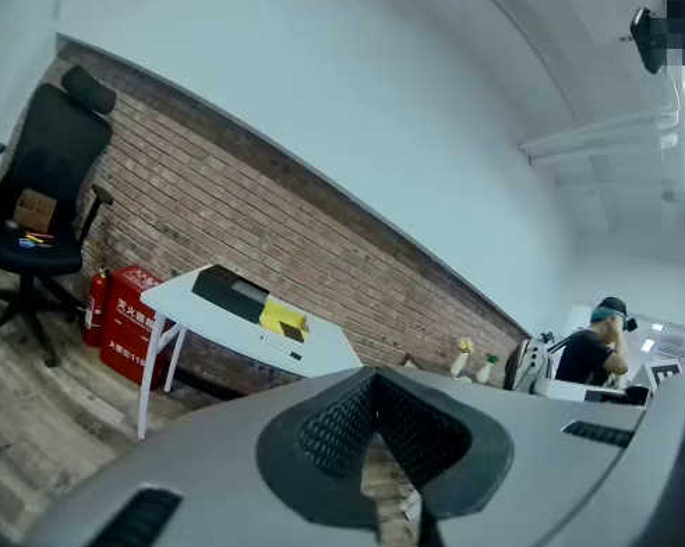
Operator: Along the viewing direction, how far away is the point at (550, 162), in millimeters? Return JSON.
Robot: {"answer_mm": 1209}
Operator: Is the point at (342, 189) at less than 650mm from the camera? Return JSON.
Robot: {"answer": false}
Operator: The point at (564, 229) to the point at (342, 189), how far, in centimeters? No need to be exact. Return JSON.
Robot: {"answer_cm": 272}
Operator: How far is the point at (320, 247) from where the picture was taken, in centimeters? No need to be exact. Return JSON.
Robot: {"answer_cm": 117}
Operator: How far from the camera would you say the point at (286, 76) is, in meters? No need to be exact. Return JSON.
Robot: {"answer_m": 0.81}
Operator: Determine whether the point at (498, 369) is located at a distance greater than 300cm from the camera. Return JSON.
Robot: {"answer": false}
